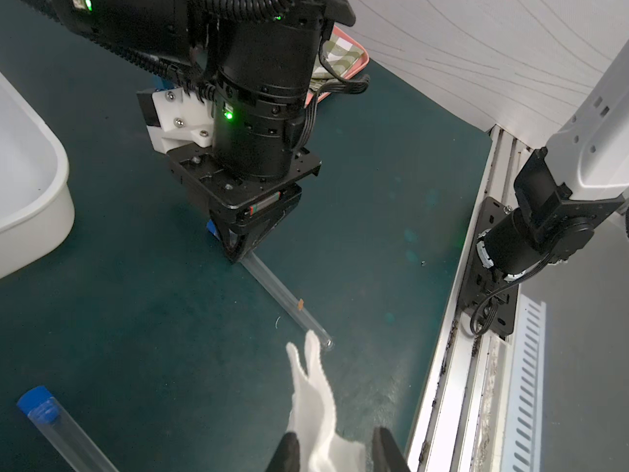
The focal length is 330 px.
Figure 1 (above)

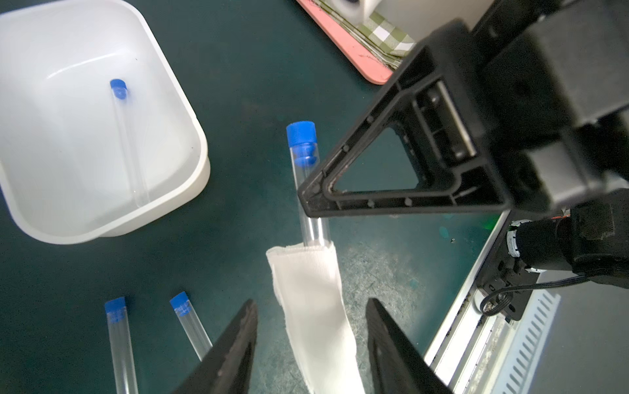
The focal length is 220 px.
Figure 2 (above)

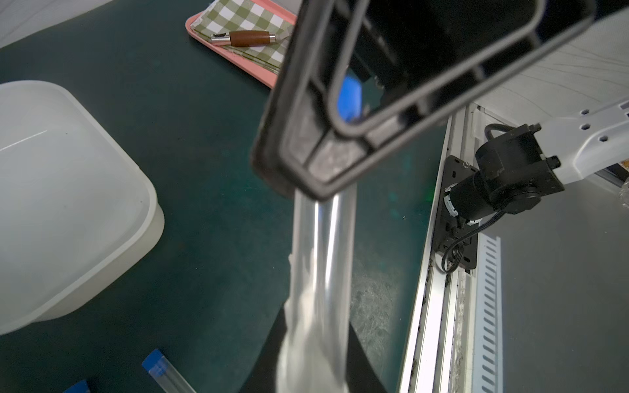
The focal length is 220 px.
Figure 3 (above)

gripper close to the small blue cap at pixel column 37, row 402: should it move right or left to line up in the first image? left
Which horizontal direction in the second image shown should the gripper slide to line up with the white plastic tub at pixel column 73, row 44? left
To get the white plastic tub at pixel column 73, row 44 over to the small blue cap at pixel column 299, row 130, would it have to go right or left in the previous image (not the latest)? right
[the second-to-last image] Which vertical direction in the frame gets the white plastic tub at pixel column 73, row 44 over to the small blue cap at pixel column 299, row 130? down
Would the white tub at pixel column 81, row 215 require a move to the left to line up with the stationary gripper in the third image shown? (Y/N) N
